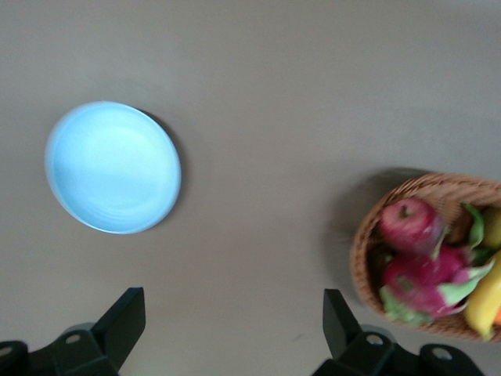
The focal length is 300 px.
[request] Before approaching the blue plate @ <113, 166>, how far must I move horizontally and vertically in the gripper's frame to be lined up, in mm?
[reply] Left: 205 millimeters, up: 74 millimeters.
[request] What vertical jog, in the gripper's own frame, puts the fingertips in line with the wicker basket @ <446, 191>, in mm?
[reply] Up: 37 millimeters.
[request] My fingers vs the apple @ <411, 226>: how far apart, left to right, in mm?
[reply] Right: 201 millimeters.
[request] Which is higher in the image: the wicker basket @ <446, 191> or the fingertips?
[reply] The wicker basket @ <446, 191>.
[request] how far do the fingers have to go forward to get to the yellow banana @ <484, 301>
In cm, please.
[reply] 23.8 centimeters.
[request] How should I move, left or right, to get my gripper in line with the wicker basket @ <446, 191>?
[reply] Right.
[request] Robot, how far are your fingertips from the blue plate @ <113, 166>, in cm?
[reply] 37.9 centimeters.
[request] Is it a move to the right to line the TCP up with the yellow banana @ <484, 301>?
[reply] Yep.
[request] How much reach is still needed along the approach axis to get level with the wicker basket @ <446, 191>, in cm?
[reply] 29.1 centimeters.
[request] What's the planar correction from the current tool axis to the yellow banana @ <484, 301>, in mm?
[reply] Right: 325 millimeters, down: 109 millimeters.
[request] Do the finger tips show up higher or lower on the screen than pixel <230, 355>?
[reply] Higher.
